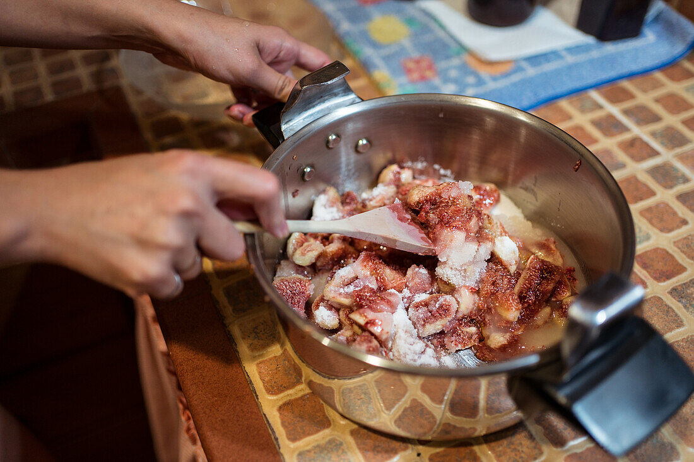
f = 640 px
From the viewpoint of this photo, the black pot handle at (306, 103) is 45.0 cm away.
The segment joining the black pot handle at (306, 103) and the white plastic spatula at (366, 228) has a length of 9.8 cm.
